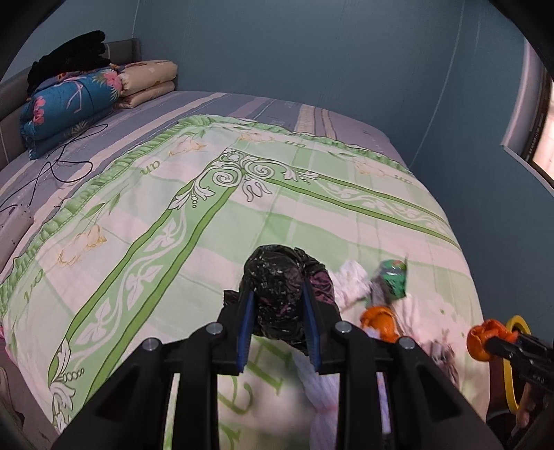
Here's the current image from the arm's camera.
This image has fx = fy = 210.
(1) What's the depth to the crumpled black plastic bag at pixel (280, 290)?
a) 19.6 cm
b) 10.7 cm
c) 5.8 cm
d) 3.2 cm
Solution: b
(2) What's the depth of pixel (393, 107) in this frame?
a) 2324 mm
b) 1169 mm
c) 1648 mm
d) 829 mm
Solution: b
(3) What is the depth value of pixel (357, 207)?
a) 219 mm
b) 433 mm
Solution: b
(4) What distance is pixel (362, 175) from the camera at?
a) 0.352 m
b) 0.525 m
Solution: b
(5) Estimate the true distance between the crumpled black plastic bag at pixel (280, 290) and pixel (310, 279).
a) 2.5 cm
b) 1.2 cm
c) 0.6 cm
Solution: a
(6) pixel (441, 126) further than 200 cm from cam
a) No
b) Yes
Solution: a
